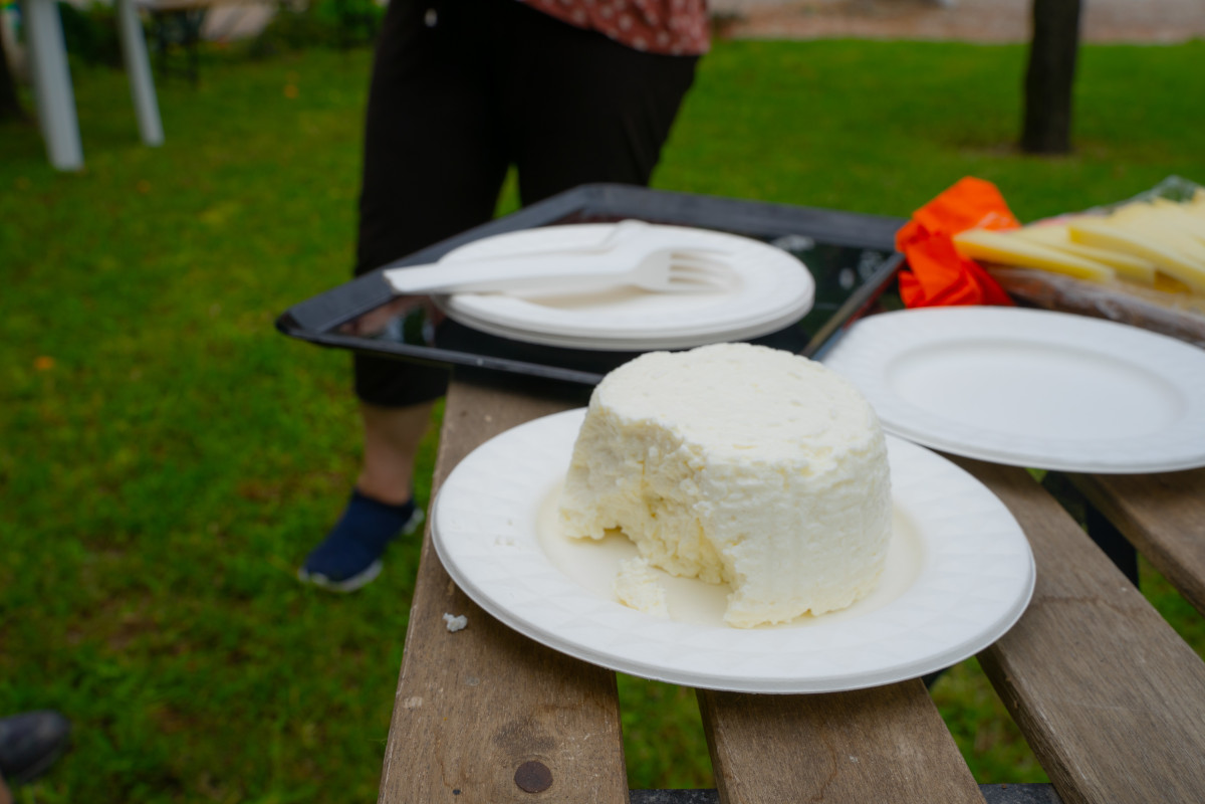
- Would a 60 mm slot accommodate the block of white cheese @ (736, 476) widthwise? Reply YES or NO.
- NO
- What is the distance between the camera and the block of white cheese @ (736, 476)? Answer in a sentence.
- Along the camera's viewing axis, the block of white cheese @ (736, 476) is 519 mm out.
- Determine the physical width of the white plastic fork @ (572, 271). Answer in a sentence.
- The white plastic fork @ (572, 271) is approximately 21 mm in width.
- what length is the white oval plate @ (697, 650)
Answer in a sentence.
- Measured end to end, the white oval plate @ (697, 650) is approximately 245 mm.
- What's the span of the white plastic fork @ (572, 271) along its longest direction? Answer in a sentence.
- Judging from the image, the white plastic fork @ (572, 271) is about 200 mm long.
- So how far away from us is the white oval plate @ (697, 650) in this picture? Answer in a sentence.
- The camera is separated from the white oval plate @ (697, 650) by 485 mm.
